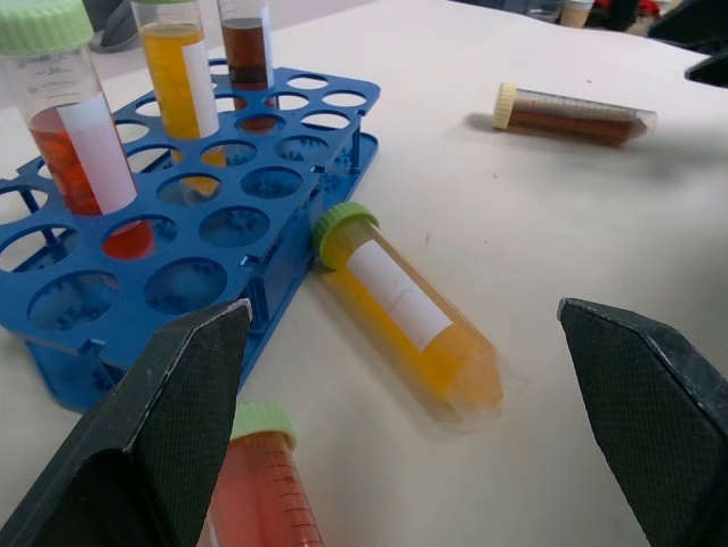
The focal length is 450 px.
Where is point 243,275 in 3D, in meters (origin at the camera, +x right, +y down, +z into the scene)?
(-0.044, 0.001, 0.163)

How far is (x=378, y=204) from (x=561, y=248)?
0.110m

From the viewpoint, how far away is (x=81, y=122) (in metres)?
0.161

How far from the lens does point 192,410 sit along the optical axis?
0.227 feet

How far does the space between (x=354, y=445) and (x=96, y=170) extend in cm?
14.7

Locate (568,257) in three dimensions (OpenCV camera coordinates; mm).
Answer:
(112, -8, 242)

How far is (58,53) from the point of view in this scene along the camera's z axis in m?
0.142

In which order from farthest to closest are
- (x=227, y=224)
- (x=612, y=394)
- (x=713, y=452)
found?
1. (x=227, y=224)
2. (x=612, y=394)
3. (x=713, y=452)

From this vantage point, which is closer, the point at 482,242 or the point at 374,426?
the point at 374,426

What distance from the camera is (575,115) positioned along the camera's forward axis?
0.339 m

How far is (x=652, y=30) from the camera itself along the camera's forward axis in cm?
30.9

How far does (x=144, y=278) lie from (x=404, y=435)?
0.365 ft

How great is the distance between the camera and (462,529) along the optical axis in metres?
0.140

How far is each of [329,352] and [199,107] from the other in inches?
5.68

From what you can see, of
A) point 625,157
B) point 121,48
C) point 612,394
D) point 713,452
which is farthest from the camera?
point 121,48

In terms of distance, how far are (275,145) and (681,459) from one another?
21.7 cm

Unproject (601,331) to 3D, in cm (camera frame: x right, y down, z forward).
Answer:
(4.6, 1.1, 8.5)

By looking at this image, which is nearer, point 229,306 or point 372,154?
point 229,306

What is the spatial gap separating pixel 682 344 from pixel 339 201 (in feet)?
0.716

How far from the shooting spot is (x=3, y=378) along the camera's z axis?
17.7cm

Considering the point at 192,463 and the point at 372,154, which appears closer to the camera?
the point at 192,463

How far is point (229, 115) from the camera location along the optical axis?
0.261 meters

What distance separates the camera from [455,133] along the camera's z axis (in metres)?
0.354
